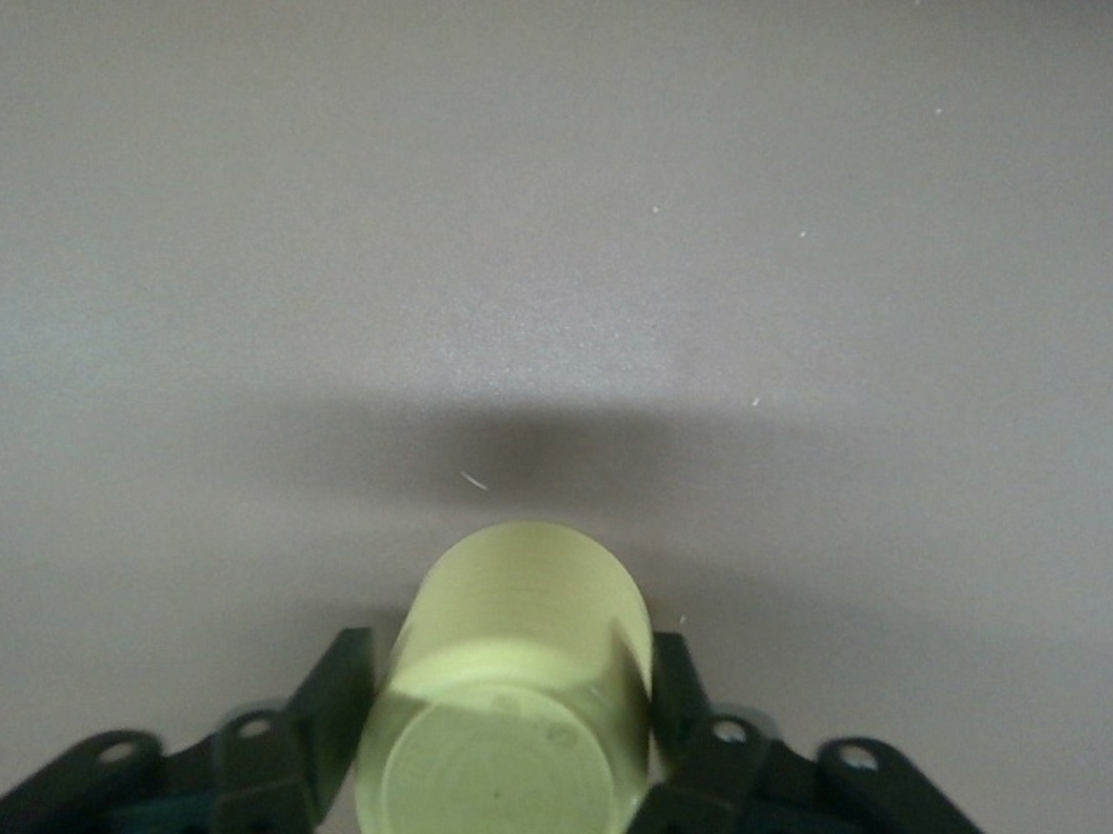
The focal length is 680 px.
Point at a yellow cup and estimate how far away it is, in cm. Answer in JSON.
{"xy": [508, 725], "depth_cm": 11.9}
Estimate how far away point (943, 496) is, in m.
0.203
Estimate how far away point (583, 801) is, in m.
0.120
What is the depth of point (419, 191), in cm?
20.4
